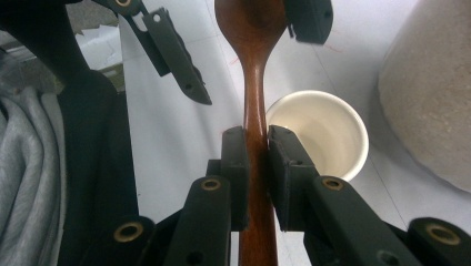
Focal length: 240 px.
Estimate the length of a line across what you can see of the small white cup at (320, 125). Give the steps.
Real span ~ 6.0 cm
Edge pixels: (288, 95), (362, 165)
Span in pixels = sqrt((362 - 288)**2 + (165 - 95)**2) = 102 px
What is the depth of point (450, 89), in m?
0.132
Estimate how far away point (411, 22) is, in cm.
16.9
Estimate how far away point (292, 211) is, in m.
0.074
